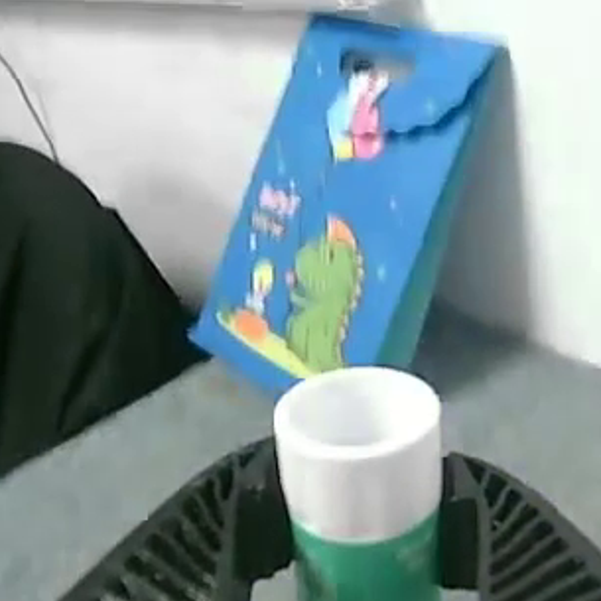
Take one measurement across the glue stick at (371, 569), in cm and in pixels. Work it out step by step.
Actual span ≈ 1.9 cm
Endpoints: (297, 570), (439, 569)
Span in pixels = √((439 - 297)² + (570 - 569)²) = 142 px
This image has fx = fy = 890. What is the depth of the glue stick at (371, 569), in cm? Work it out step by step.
Distance from the camera = focal length × actual span / span in pixels = 890 × 1.9 / 142 = 11.9 cm
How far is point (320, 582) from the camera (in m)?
0.117
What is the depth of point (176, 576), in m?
0.096
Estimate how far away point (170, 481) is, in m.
0.575
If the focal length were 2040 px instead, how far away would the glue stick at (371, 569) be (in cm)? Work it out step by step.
Distance from the camera = focal length × actual span / span in pixels = 2040 × 1.9 / 142 = 27.3 cm
